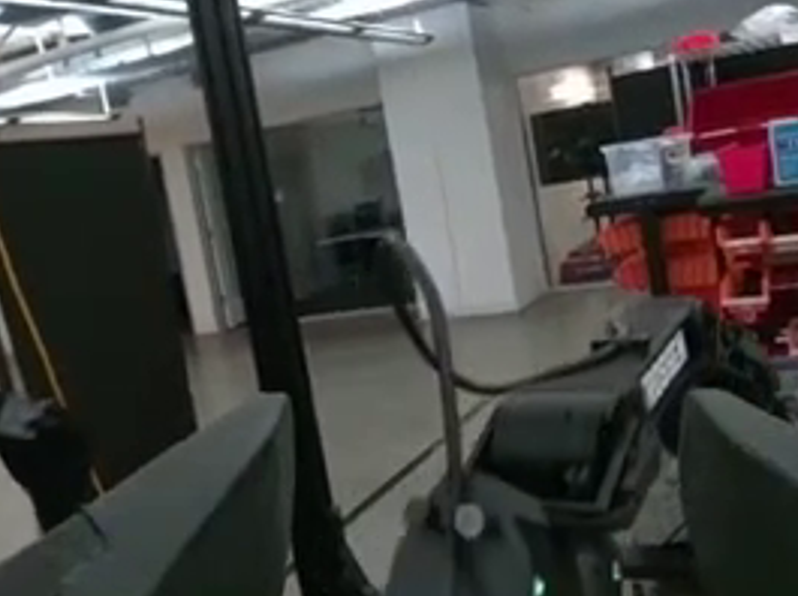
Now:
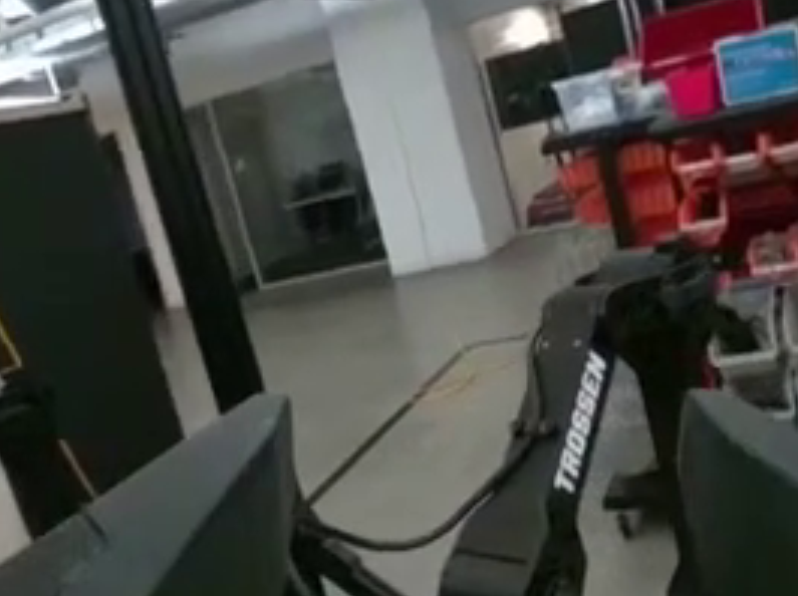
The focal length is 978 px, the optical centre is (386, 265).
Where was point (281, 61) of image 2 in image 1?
[329, 99]
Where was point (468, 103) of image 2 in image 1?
[510, 156]
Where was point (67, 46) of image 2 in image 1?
[122, 67]
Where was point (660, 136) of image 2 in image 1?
[707, 209]
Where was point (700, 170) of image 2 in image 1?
[745, 246]
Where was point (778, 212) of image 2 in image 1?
out of view
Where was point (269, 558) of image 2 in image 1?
on the gripper
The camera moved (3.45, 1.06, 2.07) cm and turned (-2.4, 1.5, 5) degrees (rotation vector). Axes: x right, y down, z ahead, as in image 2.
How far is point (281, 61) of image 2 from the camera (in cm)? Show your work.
In image 1: (329, 99)
Lens distortion: small
Corrected for the turn = (329, 99) rotated by (2.4, -1.5, -5) degrees = (287, 63)
Shift in x = 287 - 281 = 6 px, too small to triangulate
Estimated depth ≈ 579.7 cm
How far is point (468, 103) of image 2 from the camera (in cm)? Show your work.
In image 1: (510, 156)
Lens distortion: small
Corrected for the turn = (510, 156) rotated by (2.4, -1.5, -5) degrees = (473, 105)
Shift in x = 473 - 468 = 5 px, too small to triangulate
Estimated depth ≈ 572.7 cm
